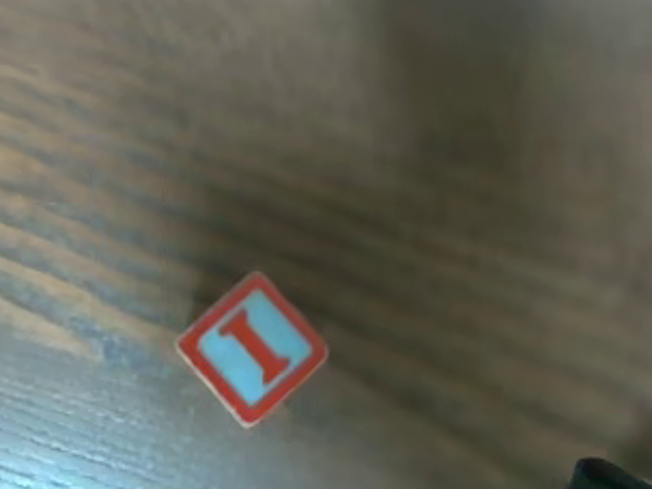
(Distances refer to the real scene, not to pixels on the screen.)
Q: How far off is the point at (442, 110) from the point at (276, 197)? No need to be exact.
A: around 6 centimetres
Q: Between the point at (211, 238) and the point at (495, 188), what's the distance? No need to be exact.
A: around 9 centimetres
Q: In this picture, how far from the camera is the point at (442, 110)? No need to be exact.
A: around 23 centimetres
Q: Camera distance of the point at (20, 231)? No need to be exact.
A: around 20 centimetres
Q: Which one is deeper in the image, the point at (201, 369) or the point at (495, 188)?
A: the point at (495, 188)
Q: What distance is the point at (491, 485) from the camera at? No need to be exact.
A: around 21 centimetres
